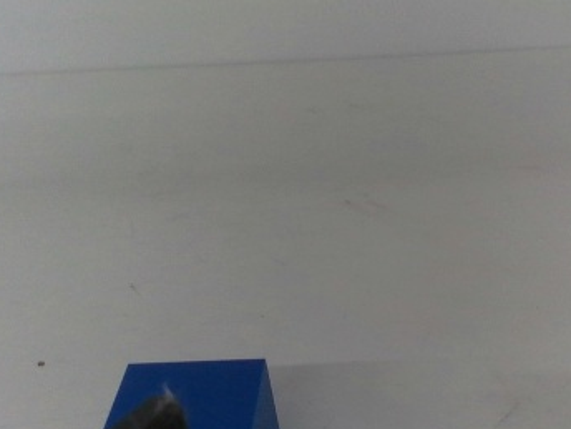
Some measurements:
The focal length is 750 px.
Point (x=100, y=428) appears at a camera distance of 33.9 centimetres.
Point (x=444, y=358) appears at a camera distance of 34.3 centimetres.
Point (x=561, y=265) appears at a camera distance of 38.6 centimetres.
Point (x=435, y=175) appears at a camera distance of 47.0 centimetres.
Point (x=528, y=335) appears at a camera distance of 34.8 centimetres.
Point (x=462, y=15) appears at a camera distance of 60.3 centimetres.
